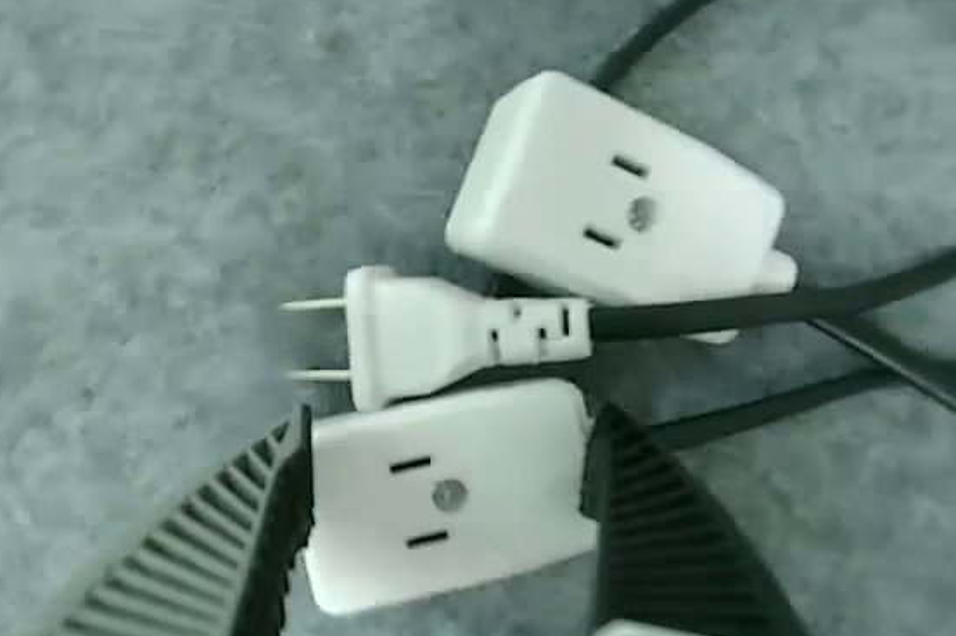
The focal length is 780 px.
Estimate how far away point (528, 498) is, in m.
0.123
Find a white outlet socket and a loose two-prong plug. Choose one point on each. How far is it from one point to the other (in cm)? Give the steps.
White outlet socket: pixel (438, 515), depth ≈ 12.3 cm
Loose two-prong plug: pixel (420, 336), depth ≈ 12.6 cm
Difference across the image ≈ 2.8 cm
Depth difference = 12.6 − 12.3 = 0.3 cm
Straight-line distance = √(difference across the image² + depth difference²) = √(2.8² + 0.3²) = 2.8 cm
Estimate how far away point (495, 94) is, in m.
0.148
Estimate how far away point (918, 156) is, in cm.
14.5
